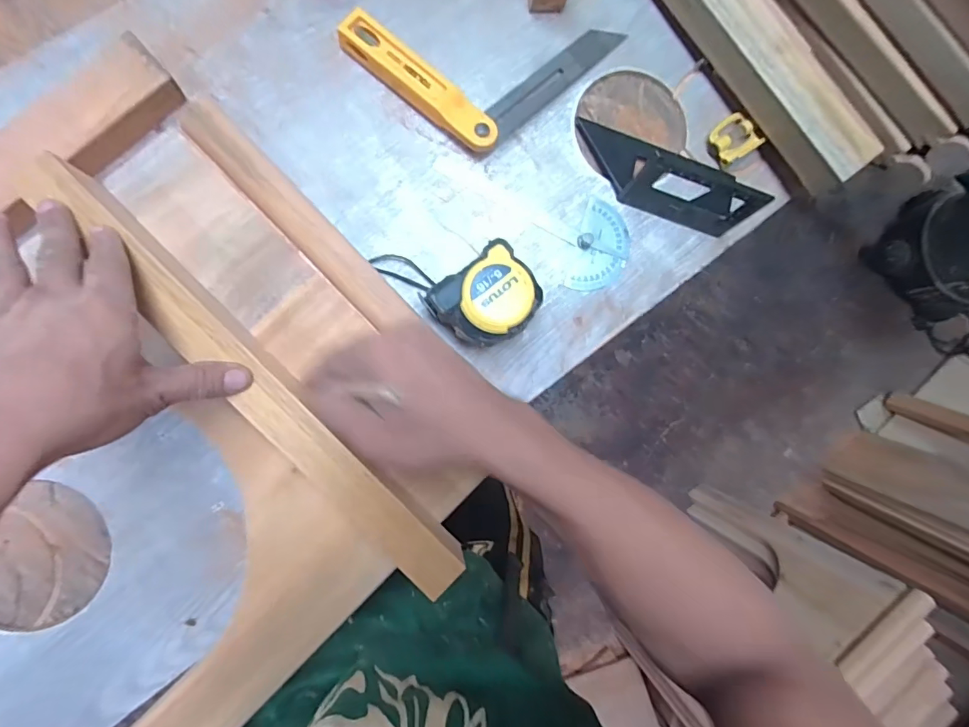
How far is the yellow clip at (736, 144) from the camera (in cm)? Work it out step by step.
Opposite edges: (711, 157), (752, 122)
Actual span ≈ 5.2 cm
Span in pixels = √((752 − 711)² + (157 − 122)²) = 54 px
Focal length ≈ 470 px
Distance from the camera = focal length × actual span / span in pixels = 470 × 5.2 / 54 = 45.3 cm
